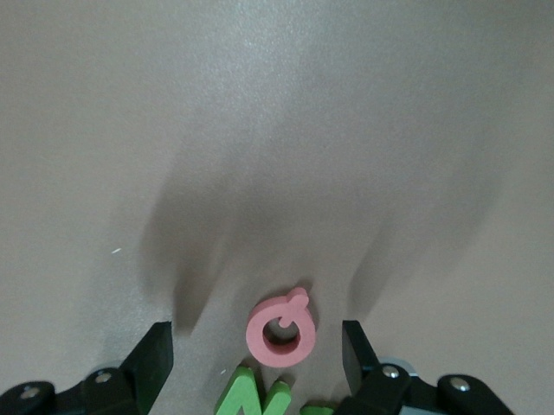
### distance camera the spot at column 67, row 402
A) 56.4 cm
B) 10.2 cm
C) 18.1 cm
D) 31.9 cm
B

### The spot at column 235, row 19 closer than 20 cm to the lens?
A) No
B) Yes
B

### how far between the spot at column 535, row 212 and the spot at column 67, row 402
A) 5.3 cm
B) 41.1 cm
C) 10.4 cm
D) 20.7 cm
D

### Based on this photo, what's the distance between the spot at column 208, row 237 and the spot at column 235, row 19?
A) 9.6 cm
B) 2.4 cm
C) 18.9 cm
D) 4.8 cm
A

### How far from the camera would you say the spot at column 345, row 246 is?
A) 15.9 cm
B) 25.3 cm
A

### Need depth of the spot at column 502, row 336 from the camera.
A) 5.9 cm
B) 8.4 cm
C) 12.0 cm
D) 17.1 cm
D

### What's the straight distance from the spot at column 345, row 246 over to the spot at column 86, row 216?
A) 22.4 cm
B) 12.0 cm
B

